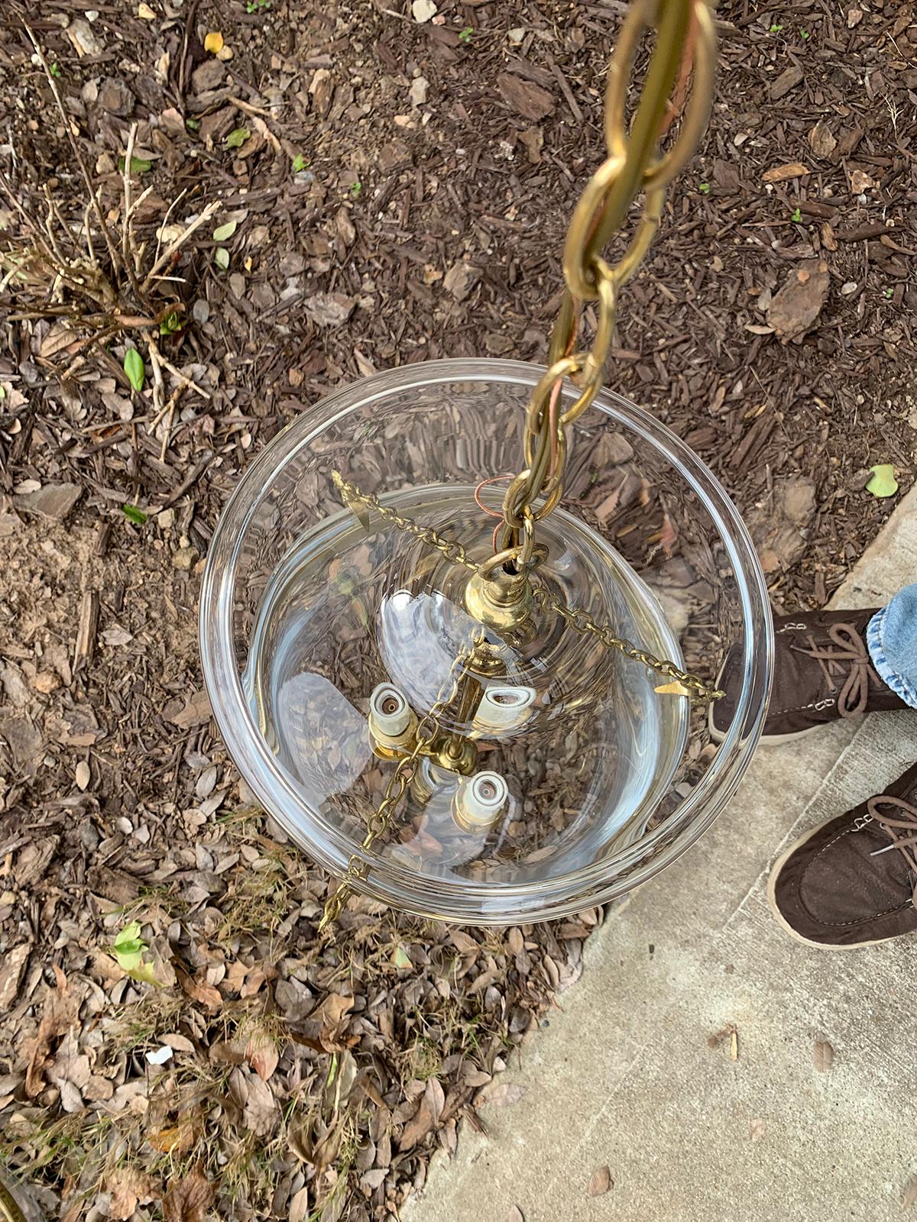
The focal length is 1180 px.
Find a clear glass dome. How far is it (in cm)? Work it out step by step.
Location: (519, 693)
Edge pixels: (240, 488), (719, 806)
Size in the image = sqrt((719 - 240)^2 + (806 - 488)^2) = 575 px
True size: about 30.0 cm
Distance from the camera = focal length * true size / size in the image = 1180 * 30.0 / 575 = 61.6 cm
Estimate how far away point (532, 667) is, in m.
0.566
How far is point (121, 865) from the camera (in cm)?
84.0
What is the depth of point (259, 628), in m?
0.630
